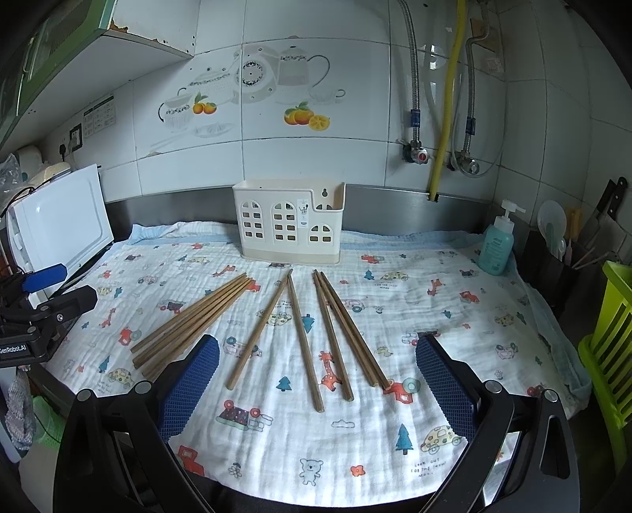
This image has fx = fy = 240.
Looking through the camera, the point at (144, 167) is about 0.508 metres away.
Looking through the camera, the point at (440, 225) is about 0.552 metres away.
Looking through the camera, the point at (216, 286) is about 0.388 metres away.
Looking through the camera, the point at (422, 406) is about 0.209 metres away.
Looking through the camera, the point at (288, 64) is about 0.390 metres away.
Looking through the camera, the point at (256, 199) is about 0.395 metres away.
